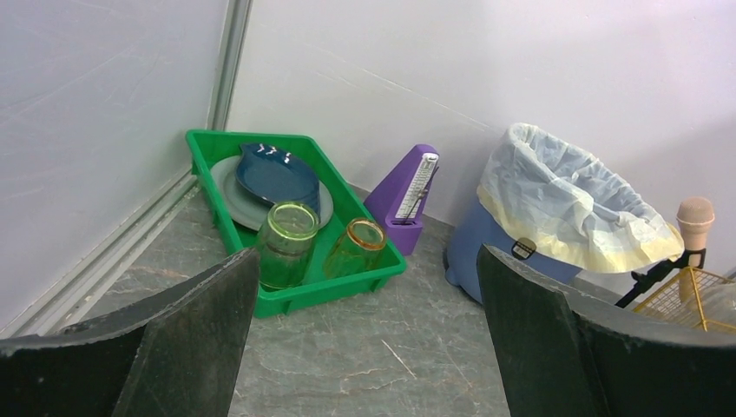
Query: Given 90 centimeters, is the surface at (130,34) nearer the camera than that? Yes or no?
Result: Yes.
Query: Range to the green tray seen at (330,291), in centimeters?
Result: 52 centimeters.
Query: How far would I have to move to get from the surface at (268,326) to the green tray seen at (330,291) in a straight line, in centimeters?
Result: 9 centimeters.
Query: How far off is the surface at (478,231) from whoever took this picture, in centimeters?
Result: 63 centimeters.
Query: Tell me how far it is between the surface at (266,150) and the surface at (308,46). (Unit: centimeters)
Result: 20 centimeters.
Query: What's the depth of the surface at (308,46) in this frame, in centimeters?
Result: 68 centimeters.
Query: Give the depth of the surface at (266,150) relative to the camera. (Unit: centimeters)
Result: 69 centimeters.
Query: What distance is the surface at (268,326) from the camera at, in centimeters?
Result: 48 centimeters.
